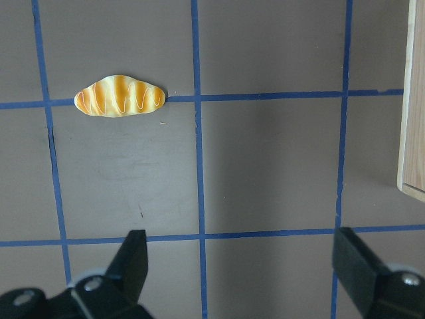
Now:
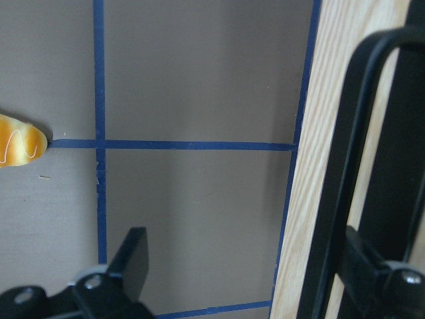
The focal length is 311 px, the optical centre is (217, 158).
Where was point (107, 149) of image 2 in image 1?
[202, 102]
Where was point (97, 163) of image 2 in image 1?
[195, 112]
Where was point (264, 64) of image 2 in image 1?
[312, 30]
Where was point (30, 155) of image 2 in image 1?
[156, 104]
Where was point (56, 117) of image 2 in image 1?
[170, 81]
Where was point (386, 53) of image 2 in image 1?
moved
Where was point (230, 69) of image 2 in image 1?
[286, 36]
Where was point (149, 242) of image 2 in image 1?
[233, 172]
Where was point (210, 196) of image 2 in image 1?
[277, 136]
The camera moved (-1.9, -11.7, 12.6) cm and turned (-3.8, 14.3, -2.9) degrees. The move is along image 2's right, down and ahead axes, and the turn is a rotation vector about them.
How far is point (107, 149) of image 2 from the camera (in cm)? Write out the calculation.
Same point in image 1: (202, 102)
Lens distortion: small
Corrected for the turn = (202, 102) rotated by (3.8, -14.3, 2.9) degrees = (124, 75)
Parallax in y = 75 - 149 = -74 px
Pixels from centre = 75 - 158 = -83 px
Depth = (focal length * move down - pixels from centre * move ahead) / parallax = (311 * (-11.7) - (-83) * 12.6) / (-74) = (-3638.7 - (-1045.8)) / (-74) = -2592.9 / (-74) = 35.0 cm
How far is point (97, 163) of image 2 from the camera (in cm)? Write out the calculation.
Same point in image 1: (195, 112)
Lens distortion: small
Corrected for the turn = (195, 112) rotated by (3.8, -14.3, 2.9) degrees = (116, 85)
Parallax in y = 85 - 163 = -78 px
Pixels from centre = 85 - 158 = -73 px
Depth = (focal length * move down - pixels from centre * move ahead) / parallax = (311 * (-11.7) - (-73) * 12.6) / (-78) = (-3638.7 - (-919.8)) / (-78) = -2718.9 / (-78) = 34.9 cm
